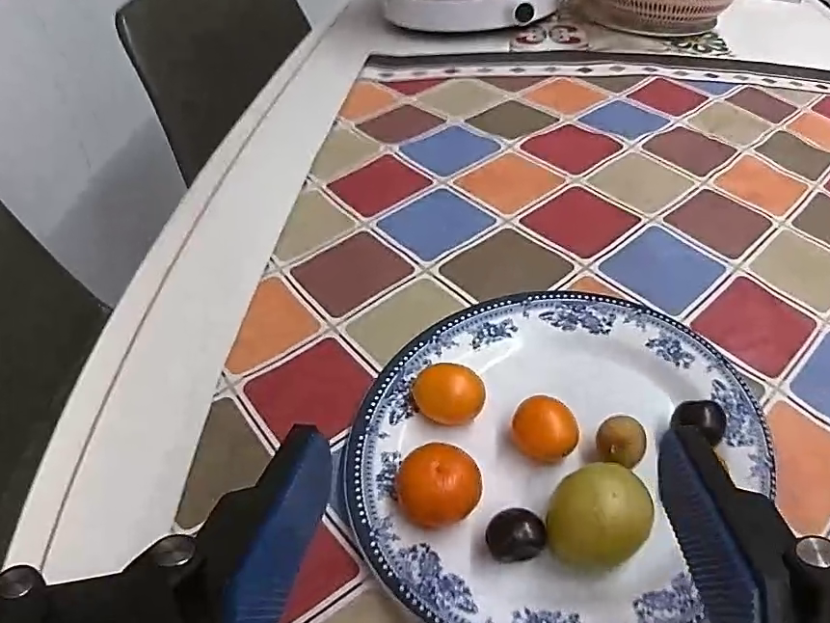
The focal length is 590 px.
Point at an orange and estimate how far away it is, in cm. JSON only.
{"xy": [440, 478], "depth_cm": 25.6}
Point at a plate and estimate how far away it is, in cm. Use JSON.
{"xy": [610, 357], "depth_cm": 33.9}
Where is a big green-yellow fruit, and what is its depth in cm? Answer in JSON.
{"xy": [600, 513], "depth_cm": 23.3}
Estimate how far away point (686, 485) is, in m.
0.104
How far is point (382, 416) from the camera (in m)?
0.307
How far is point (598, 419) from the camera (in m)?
0.312
